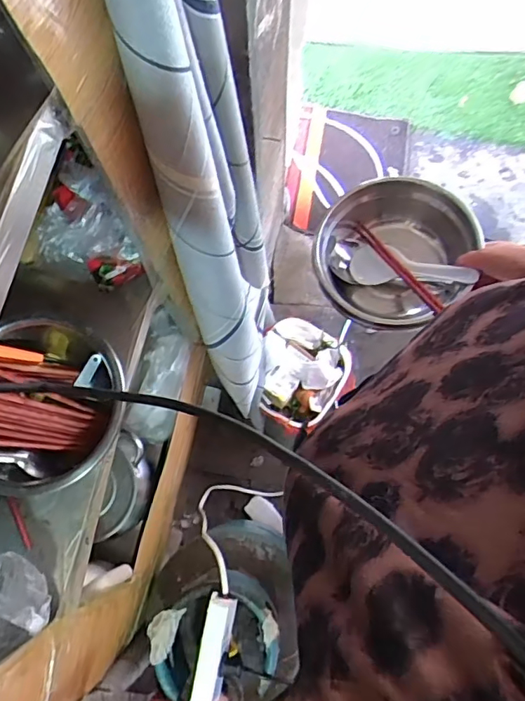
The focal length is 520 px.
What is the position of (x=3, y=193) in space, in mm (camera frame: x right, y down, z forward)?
(-179, -108, 359)

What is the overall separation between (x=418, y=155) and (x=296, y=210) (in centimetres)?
47.2

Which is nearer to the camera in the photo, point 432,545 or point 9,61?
point 432,545

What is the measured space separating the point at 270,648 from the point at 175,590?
0.245 meters

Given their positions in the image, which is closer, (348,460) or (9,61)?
(348,460)

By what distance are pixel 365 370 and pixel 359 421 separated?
3.981 feet

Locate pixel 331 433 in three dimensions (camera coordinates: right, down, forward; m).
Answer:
(0.045, 0.053, 0.337)

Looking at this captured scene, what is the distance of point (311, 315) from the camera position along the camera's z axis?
5.221ft

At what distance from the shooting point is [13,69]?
1.324 ft

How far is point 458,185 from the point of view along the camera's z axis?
1.781 m

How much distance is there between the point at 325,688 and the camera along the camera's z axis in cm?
18.1

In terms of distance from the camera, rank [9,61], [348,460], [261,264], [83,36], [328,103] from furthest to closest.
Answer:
[328,103] → [261,264] → [9,61] → [83,36] → [348,460]

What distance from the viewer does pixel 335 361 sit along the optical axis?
1.316 meters

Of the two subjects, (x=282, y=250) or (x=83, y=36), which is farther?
(x=282, y=250)

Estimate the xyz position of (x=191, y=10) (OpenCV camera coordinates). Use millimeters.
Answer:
(-57, -273, 419)

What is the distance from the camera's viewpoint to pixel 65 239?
70.5 centimetres

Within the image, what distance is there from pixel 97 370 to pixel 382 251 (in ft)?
1.385

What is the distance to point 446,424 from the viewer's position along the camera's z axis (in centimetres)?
27.1

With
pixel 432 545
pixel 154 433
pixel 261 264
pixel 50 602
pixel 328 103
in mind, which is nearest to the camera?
pixel 432 545

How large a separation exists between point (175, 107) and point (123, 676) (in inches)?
38.07

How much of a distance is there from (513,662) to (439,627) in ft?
0.088

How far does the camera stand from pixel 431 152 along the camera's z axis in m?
1.825

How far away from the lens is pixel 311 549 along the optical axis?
0.263 meters
